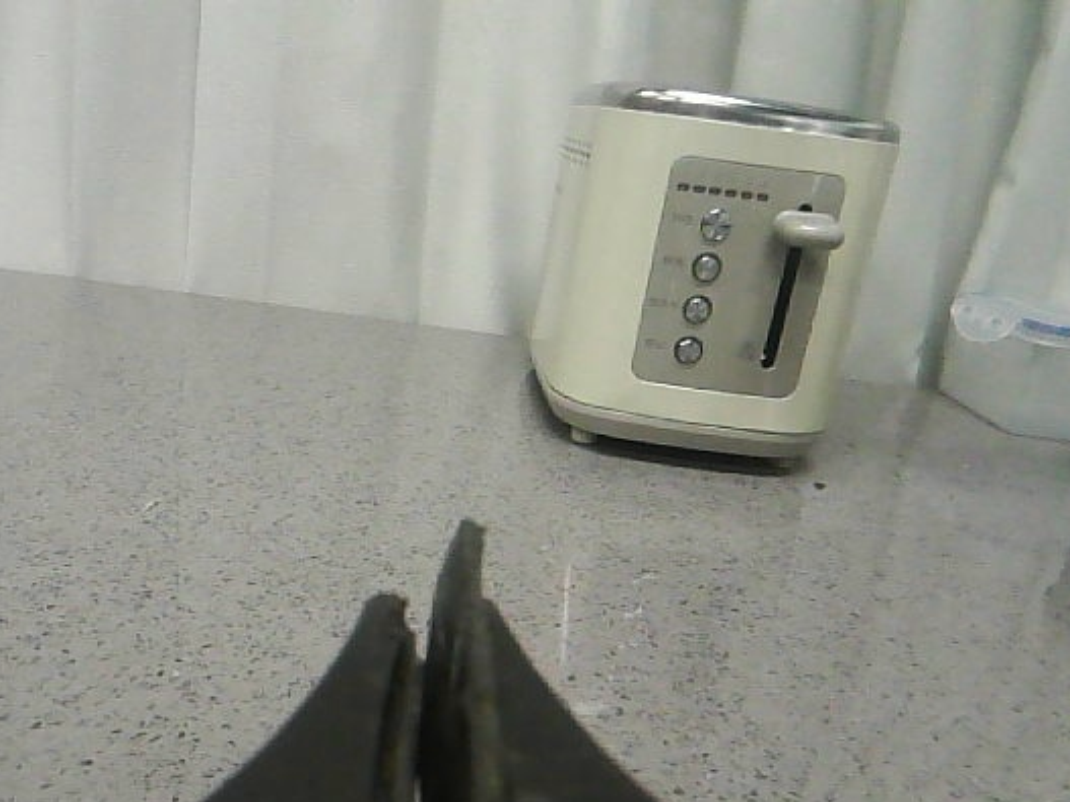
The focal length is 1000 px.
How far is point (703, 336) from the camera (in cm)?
49.3
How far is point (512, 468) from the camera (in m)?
0.489
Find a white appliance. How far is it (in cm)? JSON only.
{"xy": [715, 214], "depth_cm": 47.3}
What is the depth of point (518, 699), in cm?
8.9
